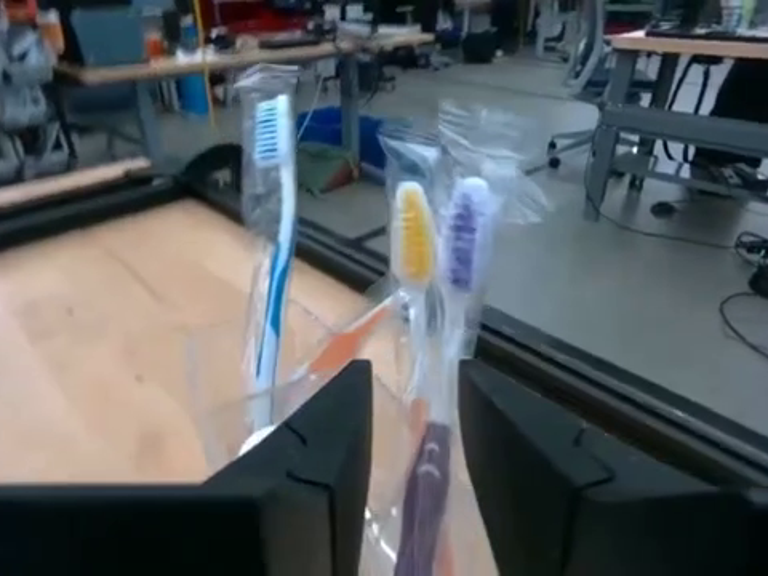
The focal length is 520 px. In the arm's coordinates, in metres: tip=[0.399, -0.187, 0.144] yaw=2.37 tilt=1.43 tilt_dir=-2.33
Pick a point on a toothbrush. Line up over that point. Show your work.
Toothbrush: at (274, 136)
Going straight down, the gripper lands at: (411, 546)
Offset right in the picture ≈ -0.051 m
Offset up in the picture ≈ 0.147 m
Picture right, in the arm's axes = (cos(yaw), sin(yaw)) = (cos(2.37), sin(2.37)) = (-0.717, 0.697)
Picture up, in the arm's axes = (-sin(yaw), cos(yaw)) = (-0.697, -0.717)
Move = offset right × picture right + offset up × picture up = -0.051 × (-0.717, 0.697) + 0.147 × (-0.697, -0.717) = (-0.066, -0.141) m
Goal = tip + move = (0.399, -0.187) + (-0.066, -0.141) = (0.333, -0.328) m
Length of the move = √((-0.066)² + (-0.141)²) = 0.156 m
Lined up to begin with (within 0.02 m)? 0.156 ≥ 0.02, so no
